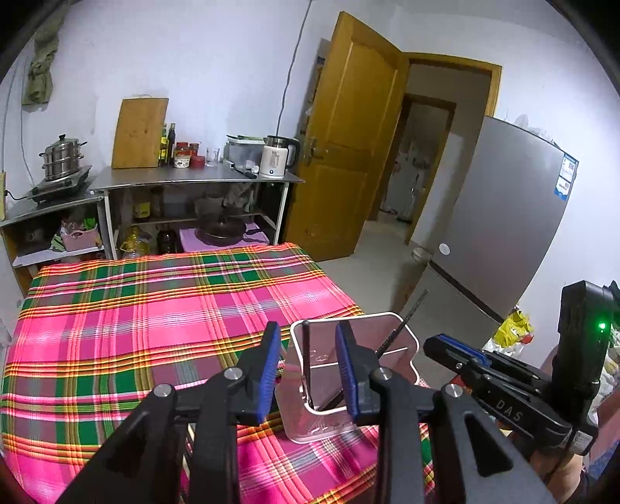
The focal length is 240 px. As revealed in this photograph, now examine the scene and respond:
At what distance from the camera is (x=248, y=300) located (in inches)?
17.74

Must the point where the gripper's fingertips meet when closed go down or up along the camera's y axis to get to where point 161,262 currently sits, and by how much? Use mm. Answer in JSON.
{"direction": "up", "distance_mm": 43}

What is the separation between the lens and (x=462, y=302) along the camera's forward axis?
2.986 ft

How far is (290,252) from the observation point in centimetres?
64.4

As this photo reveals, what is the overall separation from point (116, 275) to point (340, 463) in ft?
1.766

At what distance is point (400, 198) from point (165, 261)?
3775 millimetres

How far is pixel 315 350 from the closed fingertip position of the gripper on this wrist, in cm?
15.7

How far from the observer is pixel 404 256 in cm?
261.4

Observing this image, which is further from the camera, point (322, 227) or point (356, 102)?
point (322, 227)

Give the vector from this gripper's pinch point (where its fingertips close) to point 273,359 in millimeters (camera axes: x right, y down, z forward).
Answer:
(-14, 5, -35)

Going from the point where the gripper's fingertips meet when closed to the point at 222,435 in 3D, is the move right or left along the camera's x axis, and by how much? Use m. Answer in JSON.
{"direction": "left", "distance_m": 0.022}

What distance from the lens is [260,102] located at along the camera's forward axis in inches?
51.75

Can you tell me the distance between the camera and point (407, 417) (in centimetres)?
5.5

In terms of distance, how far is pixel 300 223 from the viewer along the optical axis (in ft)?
5.438

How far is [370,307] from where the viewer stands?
65.43 inches

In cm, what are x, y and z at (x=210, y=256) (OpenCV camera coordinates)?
(-23.1, -2.4, 54.3)

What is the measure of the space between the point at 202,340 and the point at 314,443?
227mm

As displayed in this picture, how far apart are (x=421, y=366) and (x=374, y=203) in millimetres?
2527

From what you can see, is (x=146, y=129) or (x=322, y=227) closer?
(x=146, y=129)

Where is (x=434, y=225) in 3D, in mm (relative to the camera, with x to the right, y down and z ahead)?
(1566, -497, 2597)

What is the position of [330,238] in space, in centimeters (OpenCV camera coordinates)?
(19.7, -22.7, 193.7)

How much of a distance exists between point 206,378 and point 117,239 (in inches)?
50.54

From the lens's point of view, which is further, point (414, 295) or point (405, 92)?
point (405, 92)

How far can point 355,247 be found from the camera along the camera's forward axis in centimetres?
244.6

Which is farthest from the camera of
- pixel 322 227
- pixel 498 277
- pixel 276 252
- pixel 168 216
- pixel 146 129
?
pixel 322 227

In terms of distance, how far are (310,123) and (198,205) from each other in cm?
86.0

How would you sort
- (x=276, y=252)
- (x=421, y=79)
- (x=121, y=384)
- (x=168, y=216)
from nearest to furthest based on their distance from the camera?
1. (x=121, y=384)
2. (x=276, y=252)
3. (x=168, y=216)
4. (x=421, y=79)
